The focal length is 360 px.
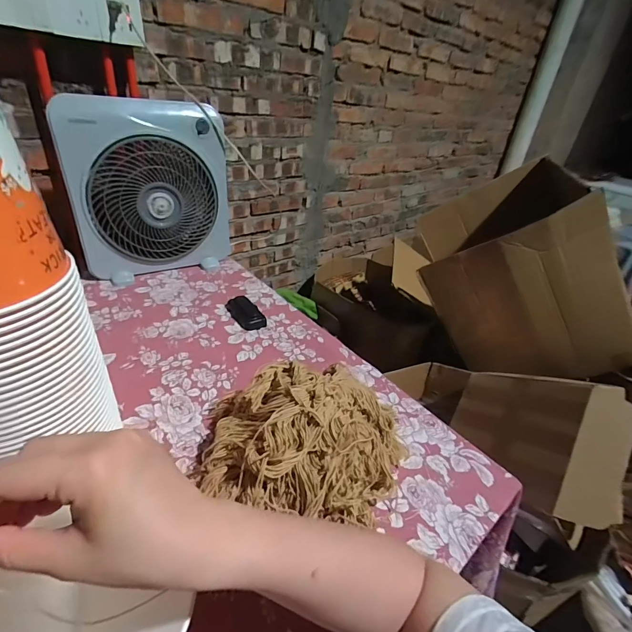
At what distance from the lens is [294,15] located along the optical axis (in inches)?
41.38

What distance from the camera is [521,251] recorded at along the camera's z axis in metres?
0.933

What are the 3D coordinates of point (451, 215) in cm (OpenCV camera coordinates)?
(48.7, -36.0, 128.1)

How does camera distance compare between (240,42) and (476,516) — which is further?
(240,42)

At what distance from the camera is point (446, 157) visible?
1938 mm

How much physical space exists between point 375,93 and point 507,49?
1274 millimetres

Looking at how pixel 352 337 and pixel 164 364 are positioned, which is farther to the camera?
pixel 352 337

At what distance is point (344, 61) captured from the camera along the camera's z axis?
124.7 cm

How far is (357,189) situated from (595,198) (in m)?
0.924

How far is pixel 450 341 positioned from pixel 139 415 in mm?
888

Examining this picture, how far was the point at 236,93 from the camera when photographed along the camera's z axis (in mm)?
1038

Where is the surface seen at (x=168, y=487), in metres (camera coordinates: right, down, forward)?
(-0.089, 0.104, 0.216)

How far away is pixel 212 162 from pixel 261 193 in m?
0.437

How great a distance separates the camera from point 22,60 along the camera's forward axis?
71.4 cm

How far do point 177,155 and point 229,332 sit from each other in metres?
0.401

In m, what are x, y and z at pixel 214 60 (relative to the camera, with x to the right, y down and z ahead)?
(-0.275, -0.689, 0.964)

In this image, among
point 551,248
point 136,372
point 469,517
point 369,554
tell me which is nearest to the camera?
point 369,554

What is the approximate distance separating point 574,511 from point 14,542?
981 millimetres

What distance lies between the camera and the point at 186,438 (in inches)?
19.75

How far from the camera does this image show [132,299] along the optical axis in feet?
2.511

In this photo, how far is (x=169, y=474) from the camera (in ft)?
0.730

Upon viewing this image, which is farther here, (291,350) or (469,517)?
(291,350)

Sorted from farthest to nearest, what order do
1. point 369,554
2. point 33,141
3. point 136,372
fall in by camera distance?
point 33,141 > point 136,372 > point 369,554
